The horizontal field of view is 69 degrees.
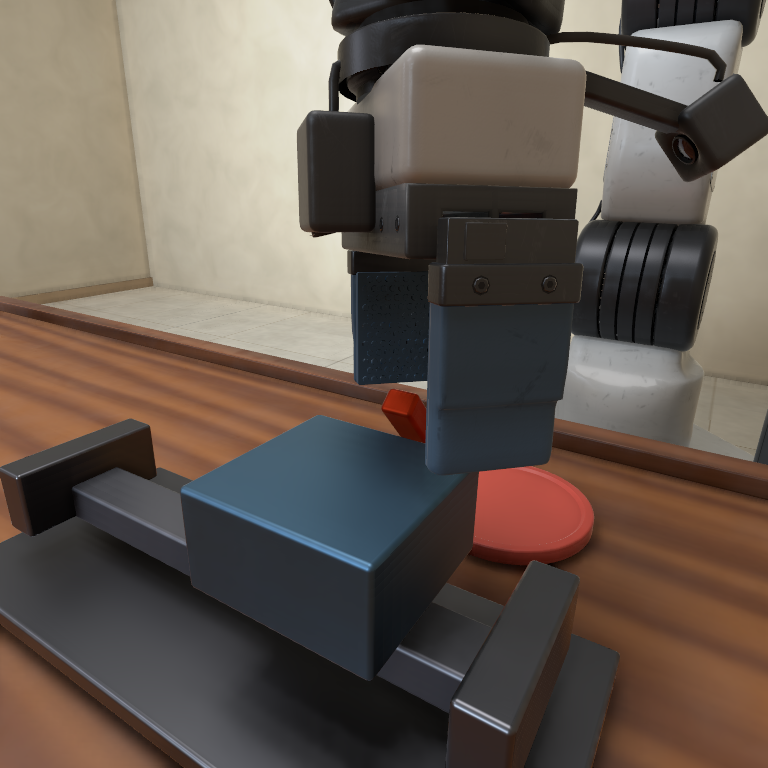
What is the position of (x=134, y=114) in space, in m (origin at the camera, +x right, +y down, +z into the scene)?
(-2.319, -2.505, 5.148)

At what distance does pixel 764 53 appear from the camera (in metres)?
2.730

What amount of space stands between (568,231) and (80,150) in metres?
5.794

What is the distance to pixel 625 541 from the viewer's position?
12.32 inches

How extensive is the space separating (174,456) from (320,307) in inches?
169.88

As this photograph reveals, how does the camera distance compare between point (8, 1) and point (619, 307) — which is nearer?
point (619, 307)

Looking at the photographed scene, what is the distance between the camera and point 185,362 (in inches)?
23.86

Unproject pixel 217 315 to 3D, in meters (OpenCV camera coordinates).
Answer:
(-1.358, -0.559, 4.517)

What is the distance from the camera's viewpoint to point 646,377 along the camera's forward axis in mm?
669

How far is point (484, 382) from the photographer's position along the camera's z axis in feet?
0.504

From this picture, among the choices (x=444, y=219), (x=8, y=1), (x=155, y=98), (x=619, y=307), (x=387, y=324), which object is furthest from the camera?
(x=155, y=98)

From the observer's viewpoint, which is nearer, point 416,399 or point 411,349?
point 416,399

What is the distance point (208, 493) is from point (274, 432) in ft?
0.879

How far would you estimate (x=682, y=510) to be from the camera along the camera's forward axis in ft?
1.129

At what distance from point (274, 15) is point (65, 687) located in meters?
4.851

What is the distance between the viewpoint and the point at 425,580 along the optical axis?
177mm

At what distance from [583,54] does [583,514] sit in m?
3.564

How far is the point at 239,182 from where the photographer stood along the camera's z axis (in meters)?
4.718

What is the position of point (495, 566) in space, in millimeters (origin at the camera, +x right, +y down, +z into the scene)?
(59, 96, 291)

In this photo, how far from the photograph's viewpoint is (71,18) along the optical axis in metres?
4.595

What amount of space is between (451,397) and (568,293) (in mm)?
43

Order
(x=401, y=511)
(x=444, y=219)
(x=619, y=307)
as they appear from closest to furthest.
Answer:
(x=444, y=219) < (x=401, y=511) < (x=619, y=307)

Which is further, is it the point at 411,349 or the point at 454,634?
the point at 411,349
